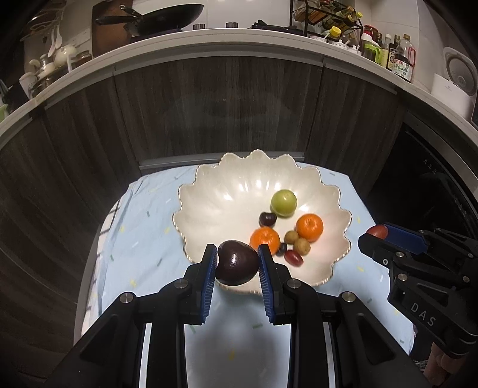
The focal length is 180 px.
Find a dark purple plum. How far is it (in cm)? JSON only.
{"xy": [237, 263], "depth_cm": 10.3}
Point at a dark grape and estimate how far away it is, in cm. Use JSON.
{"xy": [281, 248], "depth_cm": 27.2}
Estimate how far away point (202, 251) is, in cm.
25.2
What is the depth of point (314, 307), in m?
0.057
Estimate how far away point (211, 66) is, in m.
0.372
